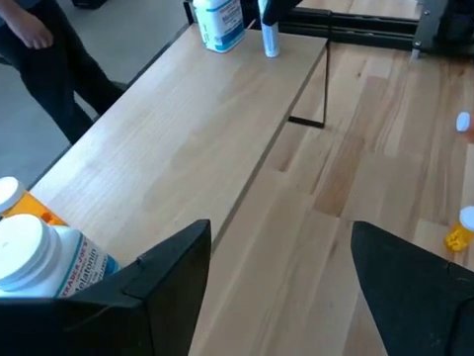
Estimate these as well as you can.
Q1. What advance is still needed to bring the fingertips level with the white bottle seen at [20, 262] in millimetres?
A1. 40

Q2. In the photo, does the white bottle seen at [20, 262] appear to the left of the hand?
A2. yep

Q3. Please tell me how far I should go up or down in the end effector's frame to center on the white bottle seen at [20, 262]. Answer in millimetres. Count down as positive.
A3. 39

